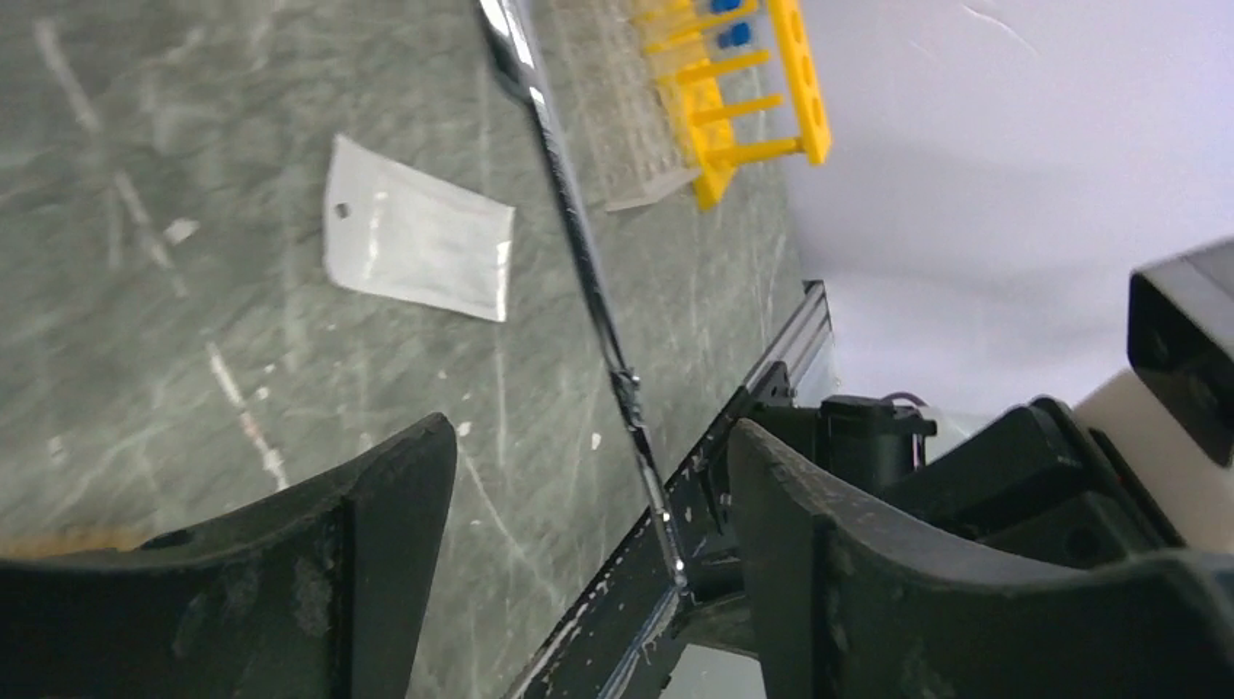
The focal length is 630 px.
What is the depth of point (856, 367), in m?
0.812
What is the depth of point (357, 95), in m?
0.257
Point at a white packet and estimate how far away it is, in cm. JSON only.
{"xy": [418, 233], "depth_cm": 27.6}
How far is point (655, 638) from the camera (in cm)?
43.2
